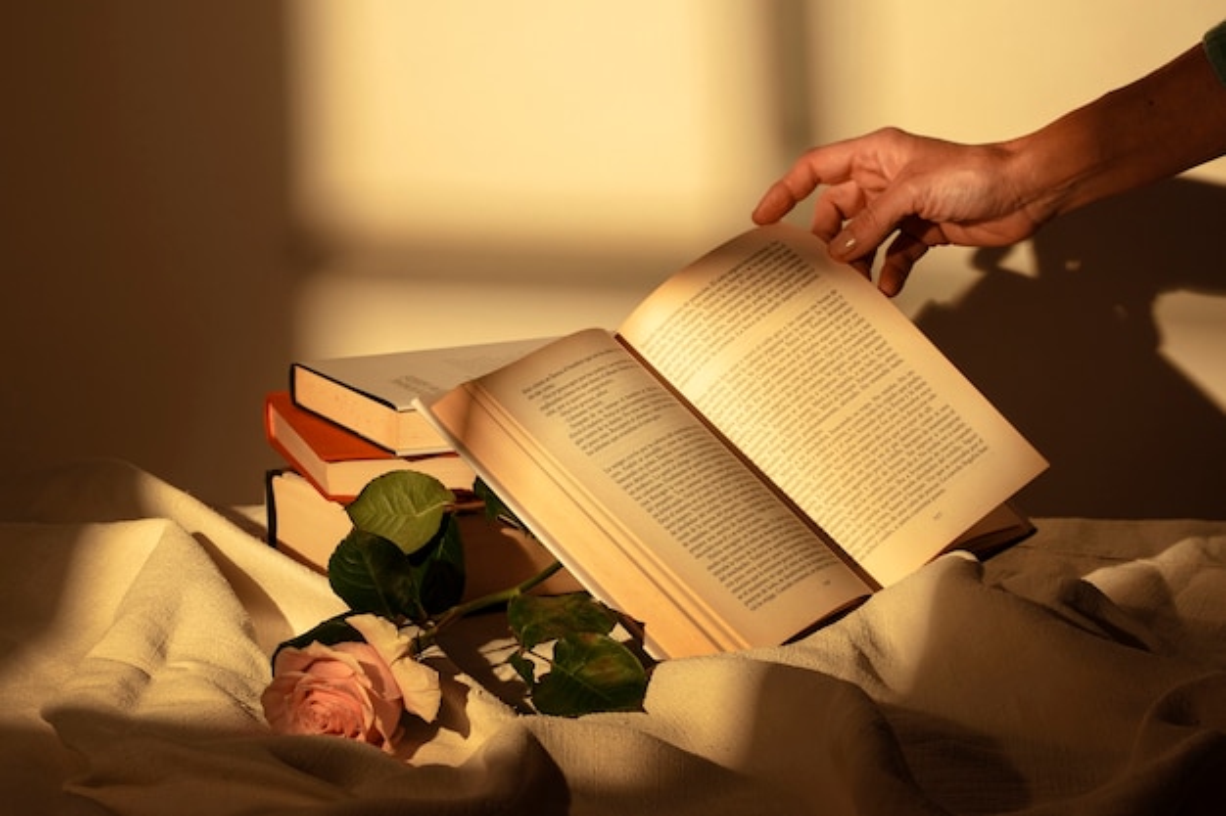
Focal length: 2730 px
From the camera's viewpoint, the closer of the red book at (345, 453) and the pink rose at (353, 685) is the pink rose.
